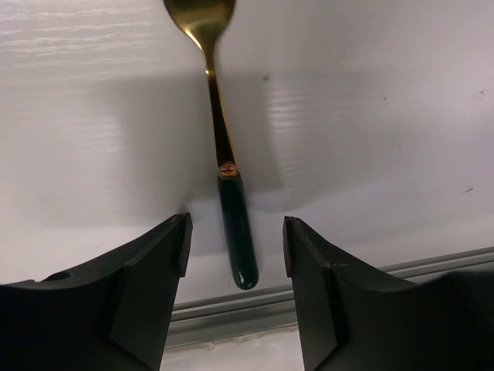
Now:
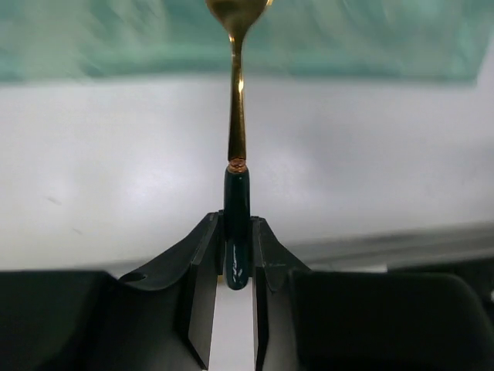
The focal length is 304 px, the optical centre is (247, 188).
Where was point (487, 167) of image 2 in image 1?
out of view
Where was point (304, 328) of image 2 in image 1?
on the gripper
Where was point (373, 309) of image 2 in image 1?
on the gripper
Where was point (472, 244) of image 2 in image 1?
out of view
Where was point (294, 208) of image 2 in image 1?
hidden
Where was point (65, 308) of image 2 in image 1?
on the gripper
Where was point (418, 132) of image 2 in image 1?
[461, 59]
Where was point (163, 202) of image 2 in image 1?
out of view
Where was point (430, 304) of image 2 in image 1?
on the gripper
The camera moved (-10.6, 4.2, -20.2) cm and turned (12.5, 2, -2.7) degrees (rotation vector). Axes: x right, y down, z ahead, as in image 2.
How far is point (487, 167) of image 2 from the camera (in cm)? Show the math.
Match in image 1: out of view, so can't triangulate
Depth ≈ 37.5 cm
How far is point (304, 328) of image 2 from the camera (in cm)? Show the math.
Match in image 1: it moves with the camera, so can't triangulate
Depth ≈ 3.1 cm
